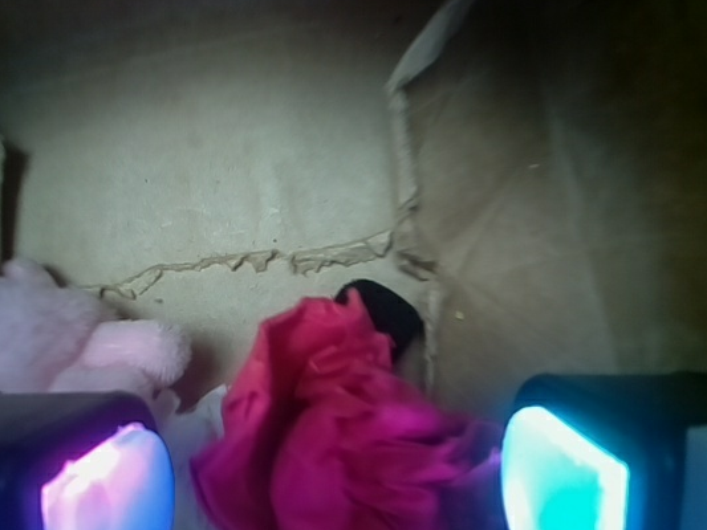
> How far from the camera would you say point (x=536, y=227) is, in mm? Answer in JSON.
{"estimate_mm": 119}
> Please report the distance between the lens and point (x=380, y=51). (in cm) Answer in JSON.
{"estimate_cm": 12}
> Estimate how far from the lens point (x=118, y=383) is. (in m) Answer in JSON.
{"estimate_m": 0.08}
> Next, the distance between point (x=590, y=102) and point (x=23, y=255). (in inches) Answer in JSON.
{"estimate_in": 6}
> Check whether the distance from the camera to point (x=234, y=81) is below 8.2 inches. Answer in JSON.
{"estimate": true}
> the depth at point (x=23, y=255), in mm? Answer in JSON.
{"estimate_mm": 107}
